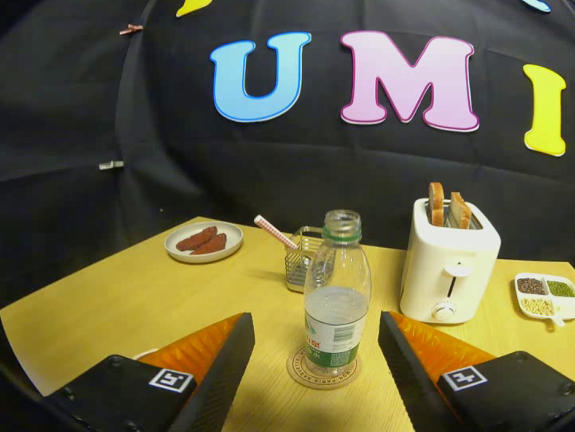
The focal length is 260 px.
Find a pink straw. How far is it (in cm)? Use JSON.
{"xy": [267, 227], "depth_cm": 37.9}
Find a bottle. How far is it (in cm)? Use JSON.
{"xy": [338, 279], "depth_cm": 19.0}
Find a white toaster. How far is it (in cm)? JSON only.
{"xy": [451, 253], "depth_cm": 28.2}
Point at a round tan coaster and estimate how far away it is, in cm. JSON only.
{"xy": [307, 378], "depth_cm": 22.9}
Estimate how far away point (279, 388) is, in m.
0.217
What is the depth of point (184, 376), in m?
0.064
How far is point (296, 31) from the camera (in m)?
0.554
